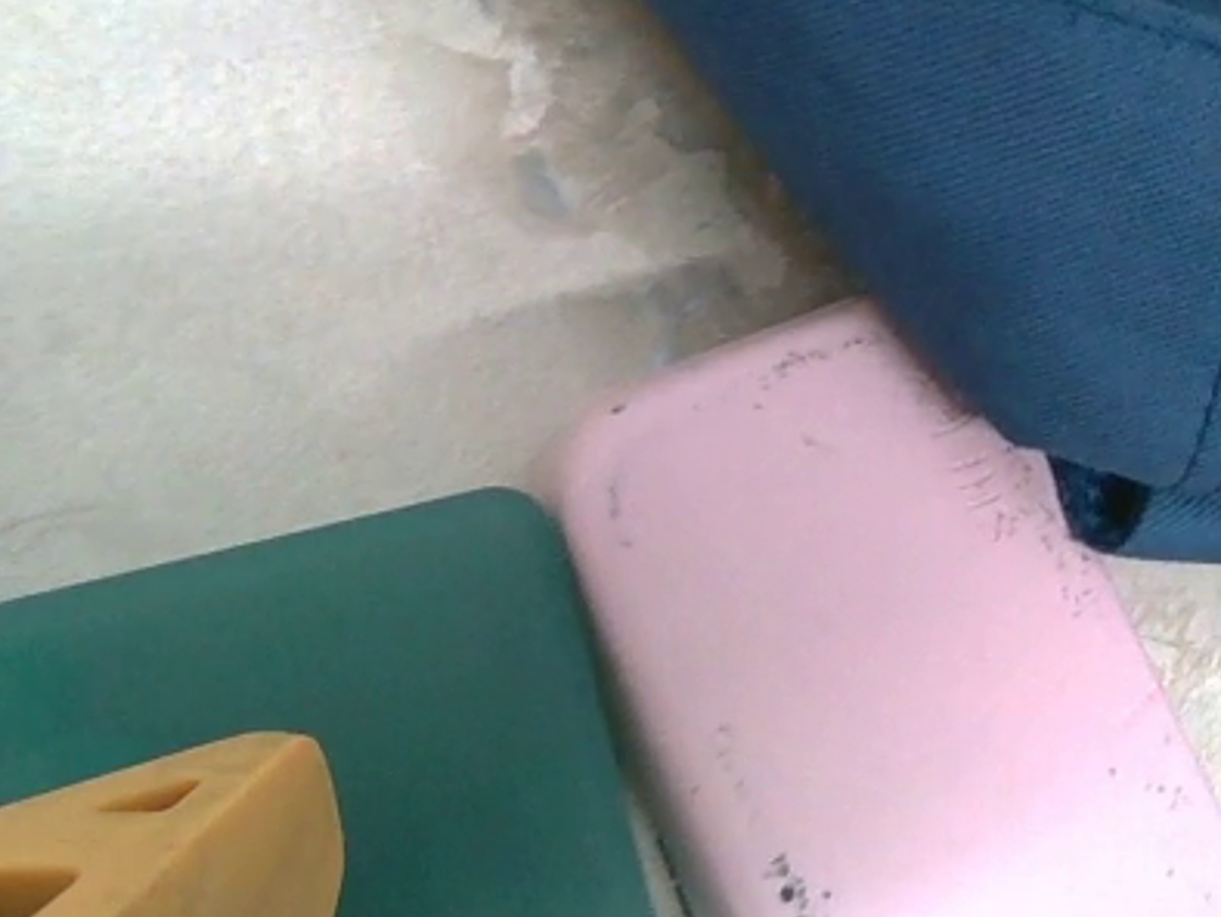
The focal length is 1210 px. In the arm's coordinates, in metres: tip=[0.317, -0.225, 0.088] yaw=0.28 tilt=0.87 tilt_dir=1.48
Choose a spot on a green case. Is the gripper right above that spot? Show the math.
Green case: pixel (268, 686)
Where the gripper would land: (620, 768)
Gap right in the picture ≈ -0.038 m
Gap up in the picture ≈ 0.008 m
Picture right, in the arm's axes = (cos(yaw), sin(yaw)) = (cos(0.28), sin(0.28)) = (0.961, 0.276)
Picture up, in the arm's axes = (-sin(yaw), cos(yaw)) = (-0.276, 0.961)
Move = gap right · picture right + gap up · picture up = -0.038 · (0.961, 0.276) + 0.008 · (-0.276, 0.961) = (-0.039, -0.003) m
Target = tip + move = (0.317, -0.225) + (-0.039, -0.003) = (0.278, -0.228) m
Distance to move = √((-0.039)² + (-0.003)²) = 0.039 m
Lined up (within 0.02 m)? 0.039 ≥ 0.02, so no
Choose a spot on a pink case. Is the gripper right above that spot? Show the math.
Pink case: pixel (918, 748)
Where the gripper would land: (620, 768)
Gap right in the picture ≈ 0.035 m
Gap up in the picture ≈ 0.003 m
Picture right, in the arm's axes = (cos(yaw), sin(yaw)) = (cos(0.28), sin(0.28)) = (0.961, 0.276)
Picture up, in the arm's axes = (-sin(yaw), cos(yaw)) = (-0.276, 0.961)
Move = gap right · picture right + gap up · picture up = 0.035 · (0.961, 0.276) + 0.003 · (-0.276, 0.961) = (0.033, 0.013) m
Target = tip + move = (0.317, -0.225) + (0.033, 0.013) = (0.350, -0.212) m
Distance to move = √(0.033² + 0.013²) = 0.035 m
Lined up (within 0.02 m)? 0.035 ≥ 0.02, so no
